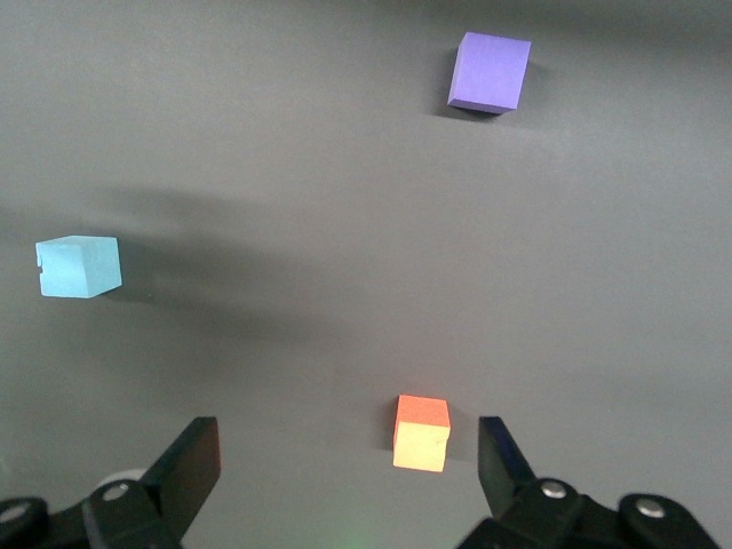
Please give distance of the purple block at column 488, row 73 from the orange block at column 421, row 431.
roughly 393 mm

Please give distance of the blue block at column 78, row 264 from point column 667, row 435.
roughly 746 mm

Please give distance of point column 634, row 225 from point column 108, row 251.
roughly 621 mm

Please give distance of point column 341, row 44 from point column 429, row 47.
roughly 94 mm

